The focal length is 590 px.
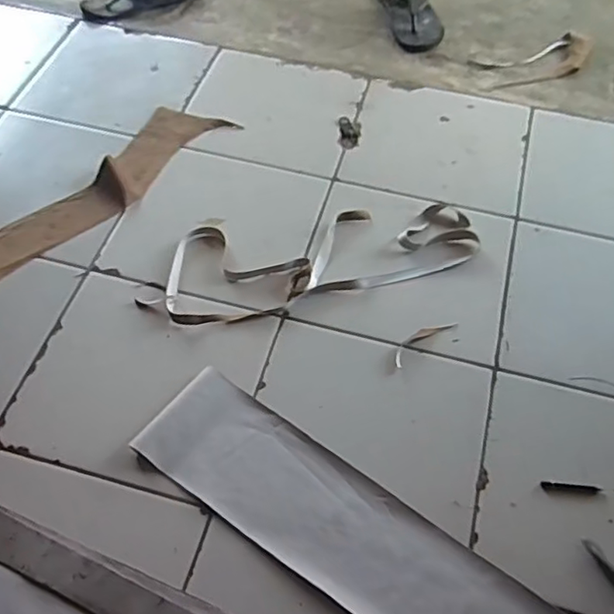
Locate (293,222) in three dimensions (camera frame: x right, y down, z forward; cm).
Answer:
(-2.4, -12.0, 96.1)

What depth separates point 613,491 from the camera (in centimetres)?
70.3

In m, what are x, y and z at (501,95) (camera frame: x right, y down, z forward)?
(0.355, -0.370, 1.205)

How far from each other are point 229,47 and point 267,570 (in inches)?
39.24

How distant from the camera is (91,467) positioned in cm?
67.8

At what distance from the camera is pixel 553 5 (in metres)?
1.456

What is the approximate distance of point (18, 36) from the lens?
131.1 centimetres

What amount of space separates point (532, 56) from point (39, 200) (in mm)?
1015

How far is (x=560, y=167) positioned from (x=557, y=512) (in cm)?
62.3

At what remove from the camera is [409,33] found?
1.330 meters

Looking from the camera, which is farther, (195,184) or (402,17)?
(402,17)

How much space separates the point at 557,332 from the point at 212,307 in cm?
48.5

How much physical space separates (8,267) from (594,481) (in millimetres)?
860

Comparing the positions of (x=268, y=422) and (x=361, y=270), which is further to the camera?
(x=361, y=270)

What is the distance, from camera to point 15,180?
1.001m

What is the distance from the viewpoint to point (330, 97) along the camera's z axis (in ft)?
3.786

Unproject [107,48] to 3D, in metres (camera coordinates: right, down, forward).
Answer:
(-0.383, -0.470, 1.212)

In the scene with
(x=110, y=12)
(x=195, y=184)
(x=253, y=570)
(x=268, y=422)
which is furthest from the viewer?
(x=110, y=12)

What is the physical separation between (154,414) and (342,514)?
0.883 ft

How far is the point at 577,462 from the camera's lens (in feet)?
2.390

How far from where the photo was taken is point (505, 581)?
623 millimetres

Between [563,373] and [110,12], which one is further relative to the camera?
[110,12]

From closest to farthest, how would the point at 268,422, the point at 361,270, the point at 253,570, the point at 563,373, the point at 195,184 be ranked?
1. the point at 253,570
2. the point at 268,422
3. the point at 563,373
4. the point at 361,270
5. the point at 195,184
